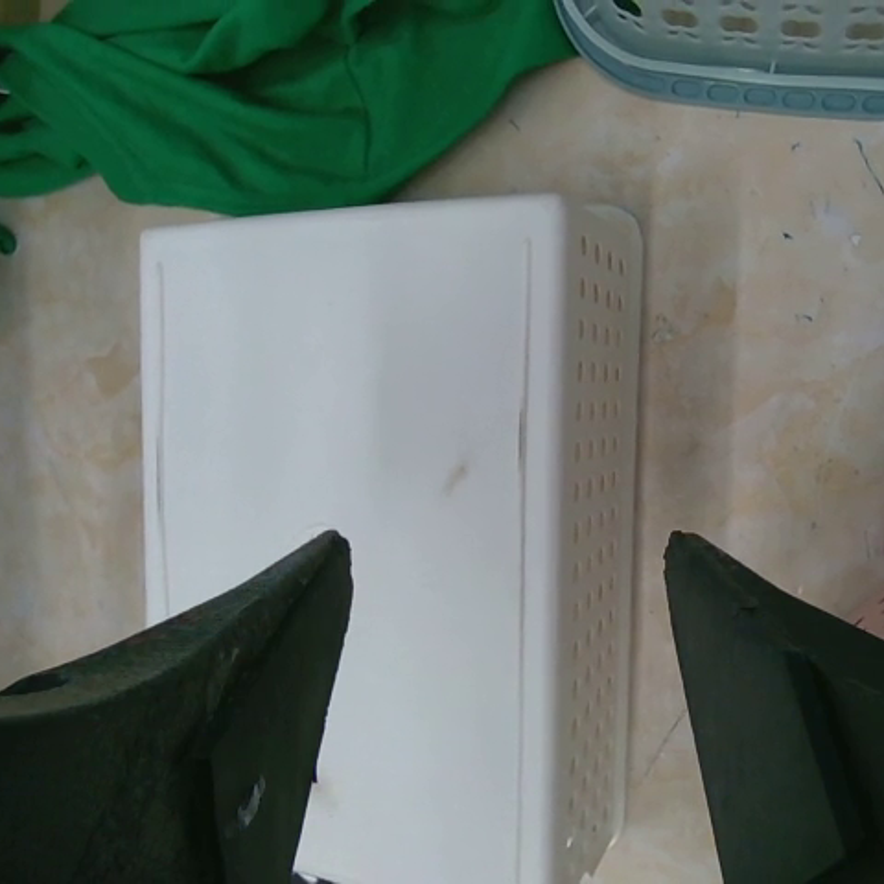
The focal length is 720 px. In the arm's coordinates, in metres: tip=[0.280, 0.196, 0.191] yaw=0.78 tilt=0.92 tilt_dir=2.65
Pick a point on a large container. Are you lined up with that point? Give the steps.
Large container: pixel (406, 378)
Where the gripper would land if it went straight down: (663, 493)
Gap right in the picture ≈ -0.079 m
Gap up in the picture ≈ 0.044 m
Picture right, in the arm's axes = (cos(yaw), sin(yaw)) = (cos(0.78), sin(0.78)) = (0.711, 0.703)
Picture up, in the arm's axes = (-sin(yaw), cos(yaw)) = (-0.703, 0.711)
Move = gap right × picture right + gap up × picture up = -0.079 × (0.711, 0.703) + 0.044 × (-0.703, 0.711) = (-0.087, -0.024) m
Target = tip + move = (0.280, 0.196) + (-0.087, -0.024) = (0.193, 0.172) m
Length of the move = √((-0.087)² + (-0.024)²) = 0.090 m
Lined up (within 0.02 m)? 0.090 ≥ 0.02, so no
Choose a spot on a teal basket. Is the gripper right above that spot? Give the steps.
Teal basket: pixel (855, 59)
Where the gripper would land if it went straight down: (663, 493)
Gap right in the picture ≈ 0.073 m
Gap up in the picture ≈ 0.164 m
Picture right, in the arm's axes = (cos(yaw), sin(yaw)) = (cos(0.78), sin(0.78)) = (0.711, 0.703)
Picture up, in the arm's axes = (-sin(yaw), cos(yaw)) = (-0.703, 0.711)
Move = gap right × picture right + gap up × picture up = 0.073 × (0.711, 0.703) + 0.164 × (-0.703, 0.711) = (-0.063, 0.168) m
Target = tip + move = (0.280, 0.196) + (-0.063, 0.168) = (0.217, 0.364) m
Length of the move = √((-0.063)² + 0.168²) = 0.179 m
Lined up (within 0.02 m)? 0.179 ≥ 0.02, so no
